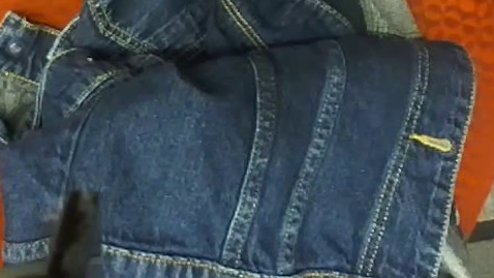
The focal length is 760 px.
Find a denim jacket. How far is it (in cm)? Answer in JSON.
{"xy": [232, 100], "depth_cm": 40.6}
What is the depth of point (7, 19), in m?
0.527
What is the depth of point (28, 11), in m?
0.538
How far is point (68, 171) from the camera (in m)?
0.411
